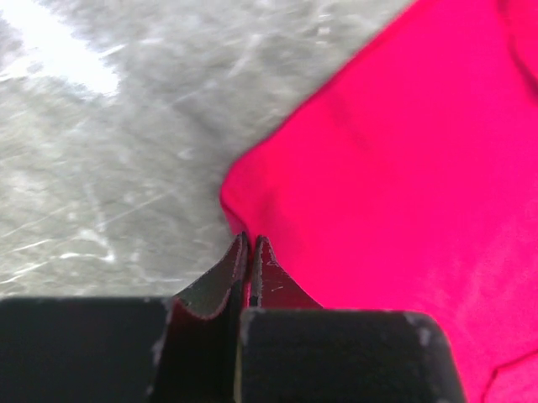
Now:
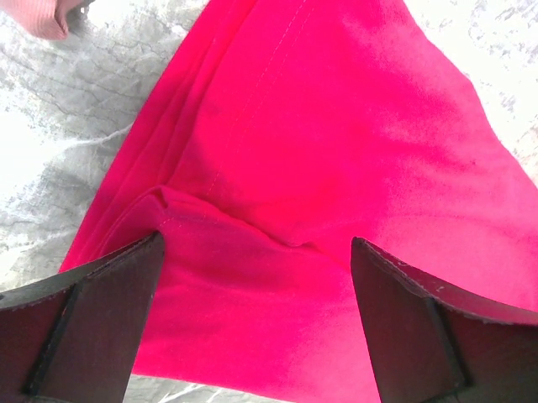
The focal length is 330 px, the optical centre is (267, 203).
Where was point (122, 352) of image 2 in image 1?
on the gripper
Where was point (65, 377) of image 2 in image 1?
on the gripper
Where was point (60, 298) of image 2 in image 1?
on the gripper
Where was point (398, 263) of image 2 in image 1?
on the gripper
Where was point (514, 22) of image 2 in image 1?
out of view
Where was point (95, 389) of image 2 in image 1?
on the gripper
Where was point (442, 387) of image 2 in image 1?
on the gripper
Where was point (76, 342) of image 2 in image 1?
on the gripper
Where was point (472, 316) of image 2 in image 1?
on the gripper
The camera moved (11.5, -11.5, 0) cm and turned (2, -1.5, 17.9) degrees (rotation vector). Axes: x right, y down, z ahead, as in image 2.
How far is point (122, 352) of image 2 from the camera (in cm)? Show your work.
In image 1: it moves with the camera, so can't triangulate
Depth by eye ~ 11.1 cm
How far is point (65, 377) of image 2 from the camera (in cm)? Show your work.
In image 1: it moves with the camera, so can't triangulate
Depth by eye ~ 8.1 cm
